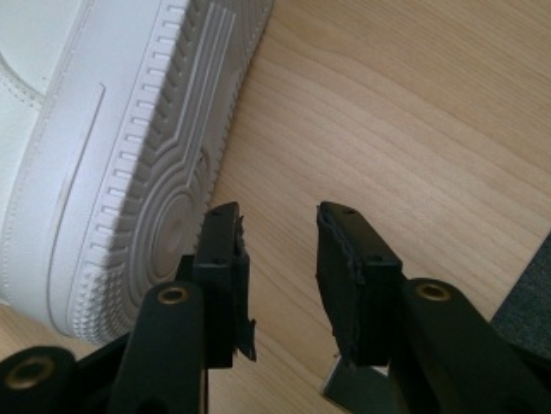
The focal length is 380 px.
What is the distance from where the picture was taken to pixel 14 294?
109mm

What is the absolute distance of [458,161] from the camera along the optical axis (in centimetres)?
19.0

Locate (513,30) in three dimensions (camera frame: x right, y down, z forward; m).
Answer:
(0.126, -0.094, 0.207)

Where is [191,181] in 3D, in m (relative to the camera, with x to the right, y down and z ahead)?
(-0.032, -0.010, 0.142)

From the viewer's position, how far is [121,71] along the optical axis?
0.346ft

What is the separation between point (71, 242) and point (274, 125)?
0.12 metres

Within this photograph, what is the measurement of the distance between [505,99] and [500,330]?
2.509ft

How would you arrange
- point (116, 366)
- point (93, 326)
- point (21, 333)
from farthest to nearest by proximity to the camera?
point (21, 333)
point (93, 326)
point (116, 366)

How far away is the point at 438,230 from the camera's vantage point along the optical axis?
18.2 centimetres

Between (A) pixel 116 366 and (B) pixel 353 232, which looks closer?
(A) pixel 116 366

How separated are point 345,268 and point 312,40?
6.47 inches

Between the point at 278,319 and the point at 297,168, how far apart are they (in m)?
0.07

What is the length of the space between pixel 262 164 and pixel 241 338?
0.12 meters

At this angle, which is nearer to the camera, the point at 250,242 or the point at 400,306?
the point at 400,306

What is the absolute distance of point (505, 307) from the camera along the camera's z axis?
2.669 ft

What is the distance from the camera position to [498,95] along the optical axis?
0.649 ft

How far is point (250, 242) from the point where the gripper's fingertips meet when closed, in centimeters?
7.1

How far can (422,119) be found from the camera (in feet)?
0.64

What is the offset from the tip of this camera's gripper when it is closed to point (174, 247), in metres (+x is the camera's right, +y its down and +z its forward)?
(-0.039, 0.009, 0.029)

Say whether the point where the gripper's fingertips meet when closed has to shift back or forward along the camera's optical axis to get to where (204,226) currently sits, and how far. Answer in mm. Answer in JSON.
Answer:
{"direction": "back", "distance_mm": 23}

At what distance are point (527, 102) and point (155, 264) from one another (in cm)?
19.6

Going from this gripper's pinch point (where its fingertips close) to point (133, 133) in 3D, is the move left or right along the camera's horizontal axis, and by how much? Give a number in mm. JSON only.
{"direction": "left", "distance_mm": 40}

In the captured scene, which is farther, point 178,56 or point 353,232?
point 178,56

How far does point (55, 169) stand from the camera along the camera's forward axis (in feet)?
0.33

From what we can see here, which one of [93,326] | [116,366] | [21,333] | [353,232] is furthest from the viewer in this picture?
[21,333]

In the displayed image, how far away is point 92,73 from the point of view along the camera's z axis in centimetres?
10.6

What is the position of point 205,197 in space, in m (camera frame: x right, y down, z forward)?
(-0.032, -0.004, 0.171)
